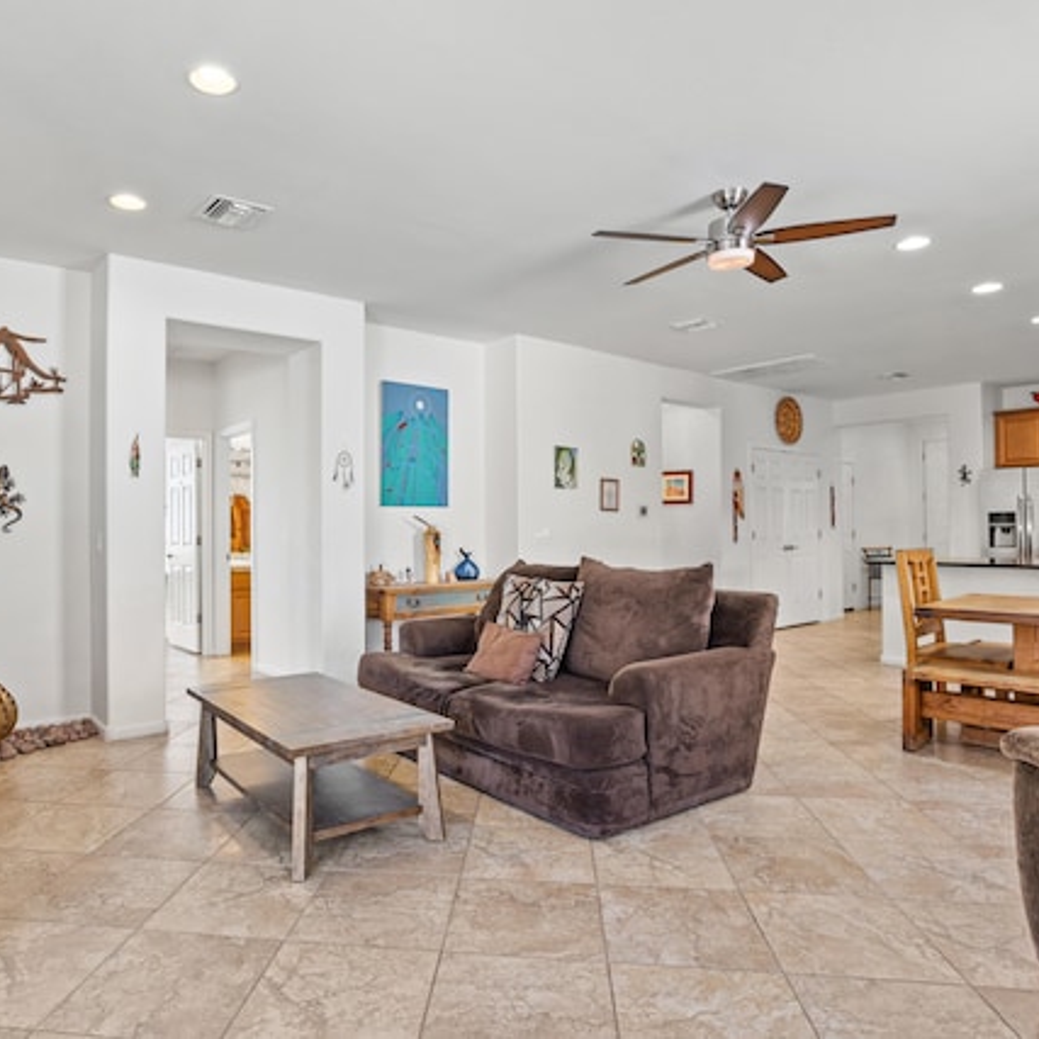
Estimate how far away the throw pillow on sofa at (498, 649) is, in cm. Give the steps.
Opposite edges: (476, 648), (536, 663)
Real span: about 28.0 cm
Apparent span = sqrt((536 - 476)^2 + (663 - 648)^2) = 62 px
Focal length: about 790 px
Distance = focal length * real span / apparent span = 790 * 28.0 / 62 = 356.8 cm
